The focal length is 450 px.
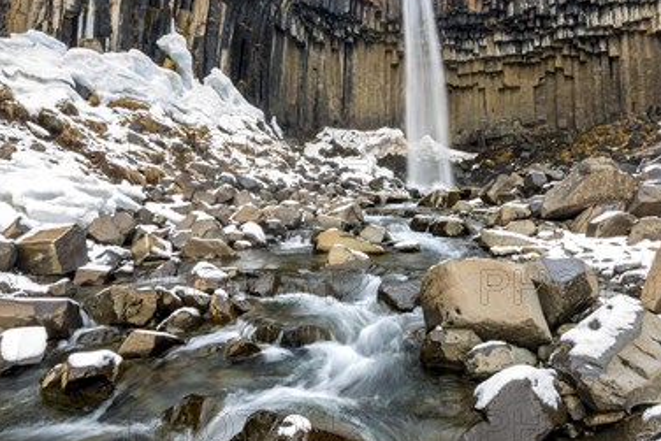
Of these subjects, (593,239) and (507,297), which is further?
(593,239)

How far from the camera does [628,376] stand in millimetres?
3673

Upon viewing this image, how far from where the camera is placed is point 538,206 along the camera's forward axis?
35.0 feet

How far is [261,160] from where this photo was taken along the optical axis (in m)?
17.4

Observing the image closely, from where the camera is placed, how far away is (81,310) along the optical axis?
522 cm

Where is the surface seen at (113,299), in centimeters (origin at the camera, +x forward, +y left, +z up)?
(519, 255, -91)

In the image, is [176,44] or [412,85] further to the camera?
[412,85]

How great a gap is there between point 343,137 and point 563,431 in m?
29.1

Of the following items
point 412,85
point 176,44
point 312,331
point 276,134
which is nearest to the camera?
point 312,331

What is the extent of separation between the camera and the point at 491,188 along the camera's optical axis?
52.5 feet

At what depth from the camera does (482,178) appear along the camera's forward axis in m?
29.5

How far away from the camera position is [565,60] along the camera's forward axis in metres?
32.6

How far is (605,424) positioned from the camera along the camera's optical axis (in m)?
3.63

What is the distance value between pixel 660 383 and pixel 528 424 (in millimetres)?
1068

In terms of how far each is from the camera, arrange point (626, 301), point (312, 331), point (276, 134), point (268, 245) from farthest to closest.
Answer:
point (276, 134), point (268, 245), point (312, 331), point (626, 301)

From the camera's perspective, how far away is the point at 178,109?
16.7 m

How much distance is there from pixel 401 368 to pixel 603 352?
1847 millimetres

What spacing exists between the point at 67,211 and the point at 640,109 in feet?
111

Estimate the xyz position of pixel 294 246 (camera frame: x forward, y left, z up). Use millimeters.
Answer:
(9641, 801, -531)

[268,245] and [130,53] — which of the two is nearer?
[268,245]

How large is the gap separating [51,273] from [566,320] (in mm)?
6169

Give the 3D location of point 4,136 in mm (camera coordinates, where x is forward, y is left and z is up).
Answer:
(8772, 6714, 1746)

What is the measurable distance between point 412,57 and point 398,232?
89.4 feet
